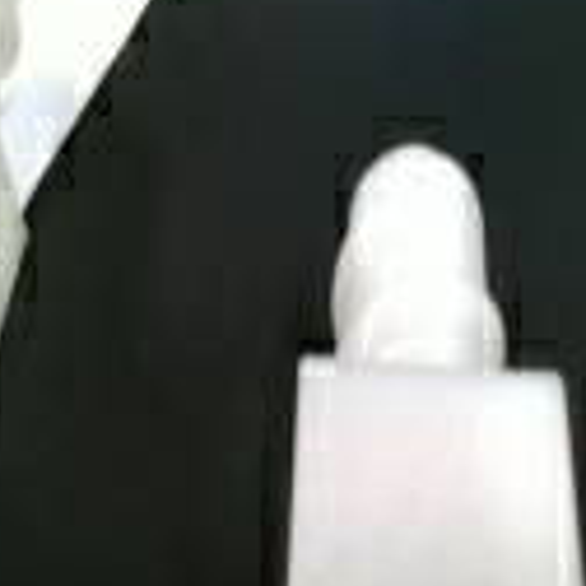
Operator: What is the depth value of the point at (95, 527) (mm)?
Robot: 111
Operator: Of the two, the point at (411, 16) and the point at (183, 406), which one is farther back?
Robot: point at (411, 16)
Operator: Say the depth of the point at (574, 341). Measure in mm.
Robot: 119
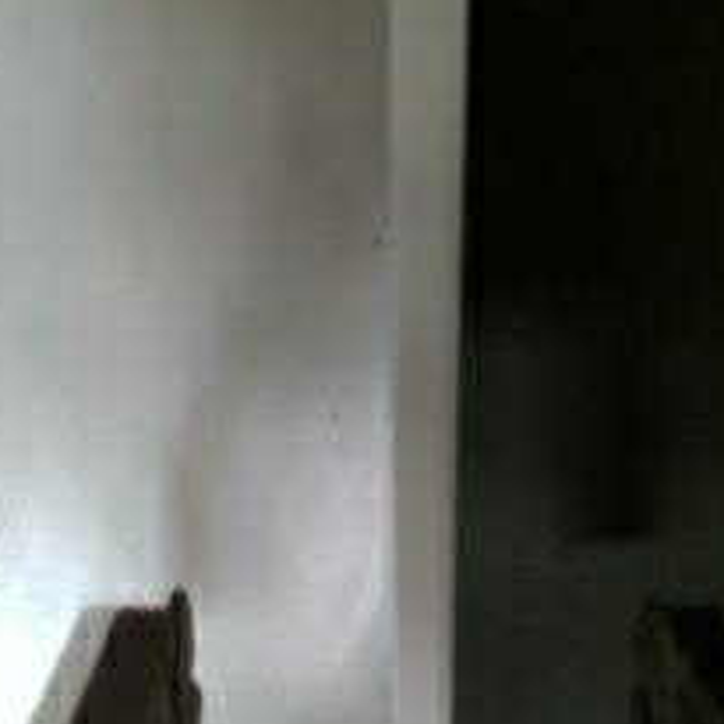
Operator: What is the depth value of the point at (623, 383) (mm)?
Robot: 101
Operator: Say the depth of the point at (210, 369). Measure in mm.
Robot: 101
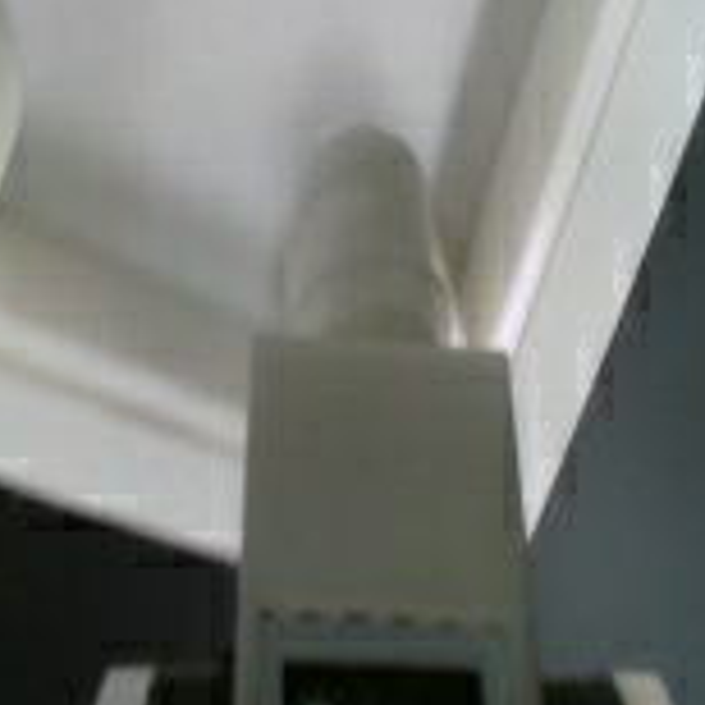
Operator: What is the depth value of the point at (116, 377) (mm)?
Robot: 177
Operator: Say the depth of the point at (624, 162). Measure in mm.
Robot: 167
